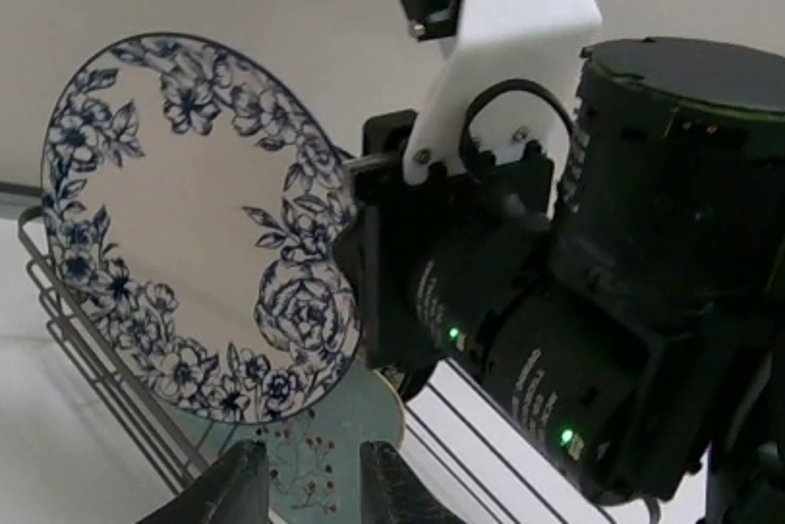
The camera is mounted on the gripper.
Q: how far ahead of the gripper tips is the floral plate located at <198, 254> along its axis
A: 9 in
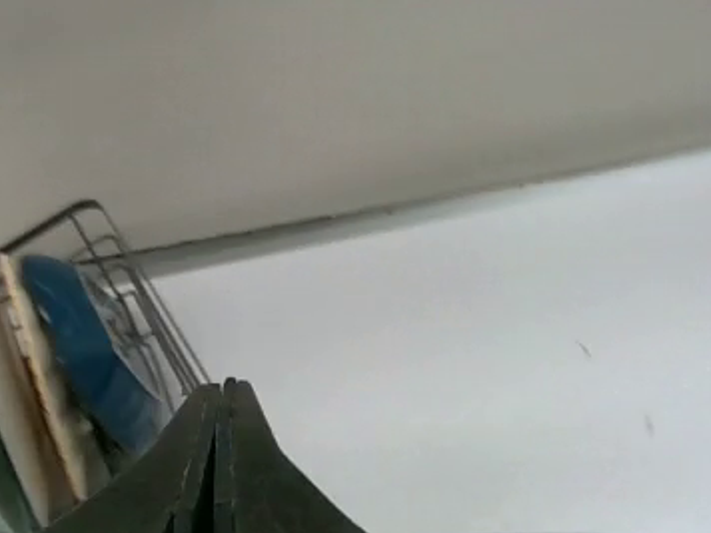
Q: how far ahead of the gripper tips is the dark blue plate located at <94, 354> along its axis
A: 8 in
